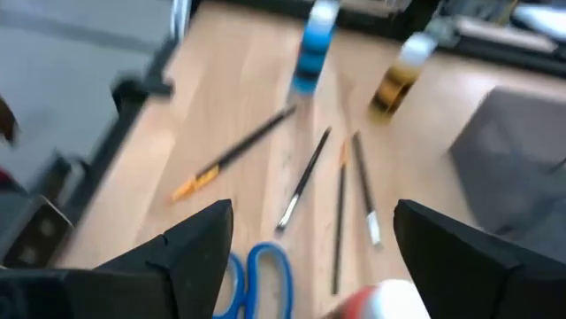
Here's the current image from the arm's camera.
The gap from the gripper tips to the blue-handled scissors @ (256, 279) is around 129 mm.
